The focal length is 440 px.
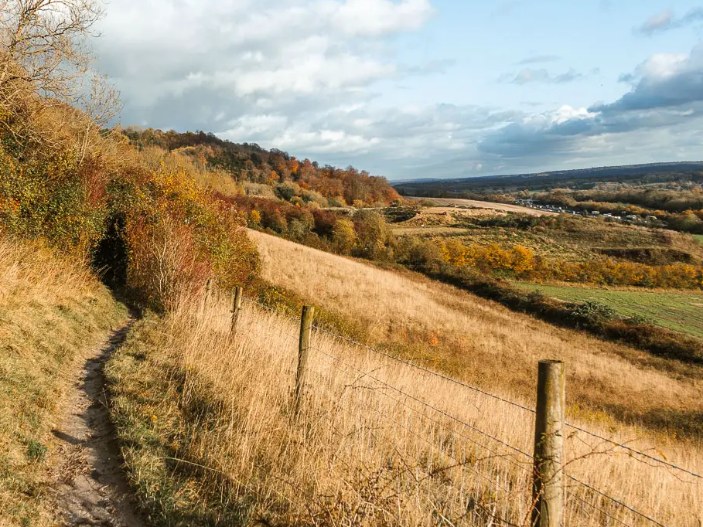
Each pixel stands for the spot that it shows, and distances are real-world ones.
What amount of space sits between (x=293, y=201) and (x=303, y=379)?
67.1 meters

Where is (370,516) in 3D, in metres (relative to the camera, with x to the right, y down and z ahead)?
(0.14, 1.88, 3.33)

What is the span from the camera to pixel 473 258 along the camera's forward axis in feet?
175

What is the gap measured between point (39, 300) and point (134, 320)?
3741 millimetres

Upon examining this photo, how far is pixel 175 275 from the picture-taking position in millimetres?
13477

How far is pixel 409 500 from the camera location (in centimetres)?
343

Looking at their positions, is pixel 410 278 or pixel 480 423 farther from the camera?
pixel 410 278

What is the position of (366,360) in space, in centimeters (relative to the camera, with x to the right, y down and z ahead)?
(31, 196, 901)

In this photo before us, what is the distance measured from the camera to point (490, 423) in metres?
7.36

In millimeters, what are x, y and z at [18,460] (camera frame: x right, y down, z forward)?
(-3389, 2006, 4508)

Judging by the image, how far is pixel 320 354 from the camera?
7800mm

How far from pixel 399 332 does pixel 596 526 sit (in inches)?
732

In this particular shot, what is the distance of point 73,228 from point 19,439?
42.5ft

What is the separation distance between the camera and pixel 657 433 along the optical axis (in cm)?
1503

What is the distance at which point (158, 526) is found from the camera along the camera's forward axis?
155 inches

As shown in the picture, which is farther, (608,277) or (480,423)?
(608,277)

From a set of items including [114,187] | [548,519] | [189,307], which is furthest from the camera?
[114,187]

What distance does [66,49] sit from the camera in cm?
1334

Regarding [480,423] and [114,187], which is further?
[114,187]

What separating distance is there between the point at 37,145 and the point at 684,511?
19.0 meters

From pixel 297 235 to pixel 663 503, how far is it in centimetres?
4650

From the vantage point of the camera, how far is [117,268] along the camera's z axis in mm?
18244

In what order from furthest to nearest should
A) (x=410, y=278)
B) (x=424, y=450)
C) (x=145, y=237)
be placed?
(x=410, y=278), (x=145, y=237), (x=424, y=450)
